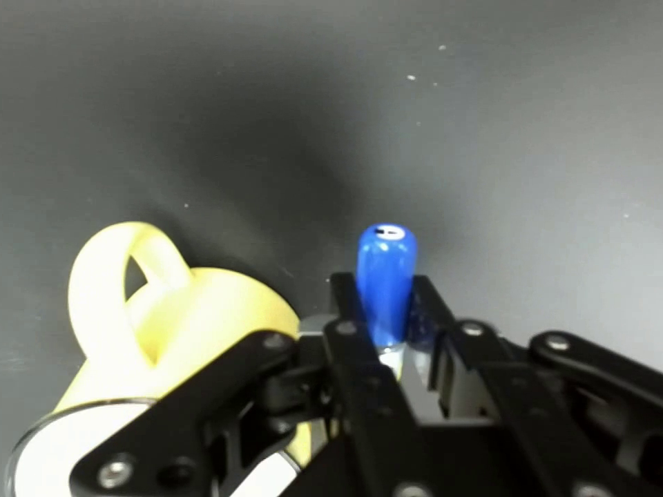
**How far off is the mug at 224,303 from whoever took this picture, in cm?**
17.6 cm

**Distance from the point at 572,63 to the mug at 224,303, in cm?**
14.2 cm

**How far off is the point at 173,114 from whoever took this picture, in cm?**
17.9 cm

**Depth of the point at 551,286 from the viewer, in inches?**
8.5 in

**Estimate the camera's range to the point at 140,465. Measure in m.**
0.081 m

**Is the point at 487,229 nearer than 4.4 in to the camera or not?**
Nope

